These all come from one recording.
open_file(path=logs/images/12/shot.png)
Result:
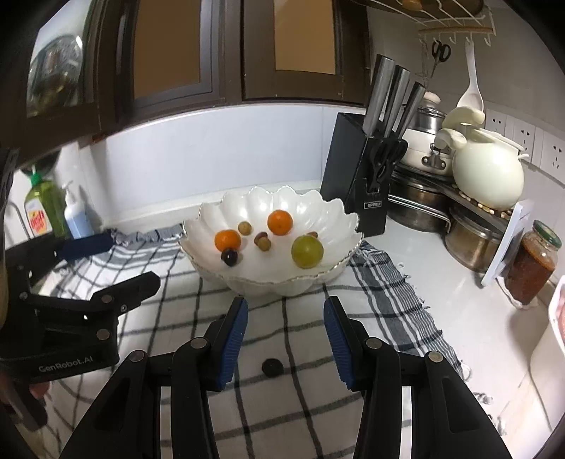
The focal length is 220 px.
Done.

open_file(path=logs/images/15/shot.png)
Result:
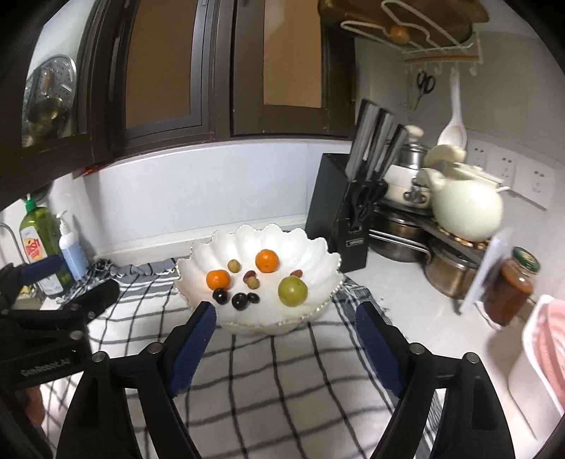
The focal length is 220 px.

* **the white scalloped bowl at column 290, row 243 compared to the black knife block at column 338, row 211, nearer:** The black knife block
